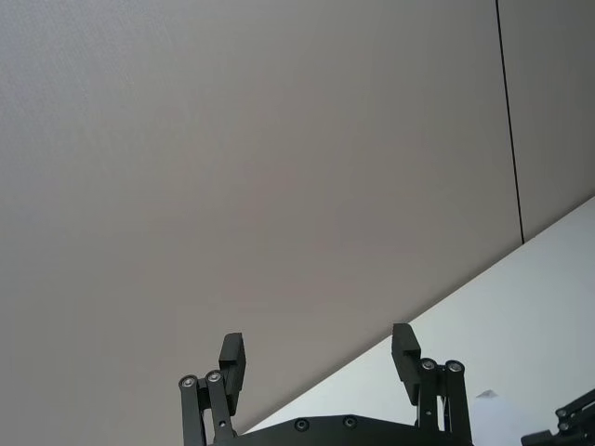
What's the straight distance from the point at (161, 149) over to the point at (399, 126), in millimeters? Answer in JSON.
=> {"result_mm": 217}
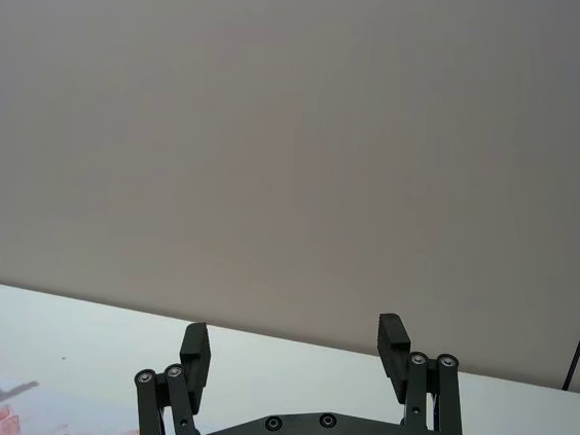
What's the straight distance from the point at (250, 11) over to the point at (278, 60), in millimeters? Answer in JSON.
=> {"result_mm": 49}
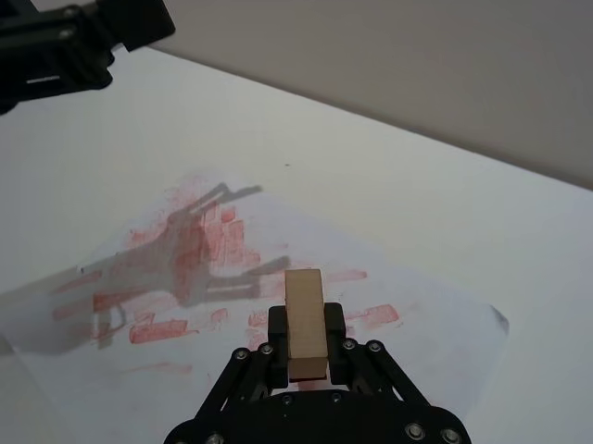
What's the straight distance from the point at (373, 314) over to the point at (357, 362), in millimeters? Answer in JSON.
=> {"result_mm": 87}
